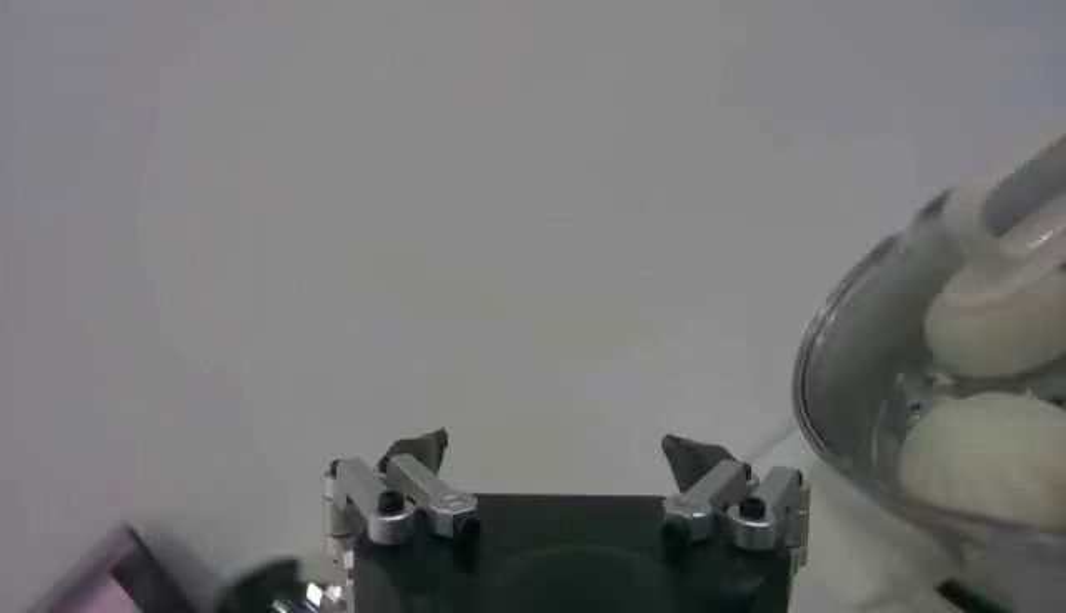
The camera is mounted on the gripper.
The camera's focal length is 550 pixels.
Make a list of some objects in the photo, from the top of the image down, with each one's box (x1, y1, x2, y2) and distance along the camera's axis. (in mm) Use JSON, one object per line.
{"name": "metal pot", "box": [793, 195, 1066, 611], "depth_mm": 320}
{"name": "white egg", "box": [924, 272, 1066, 376], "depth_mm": 295}

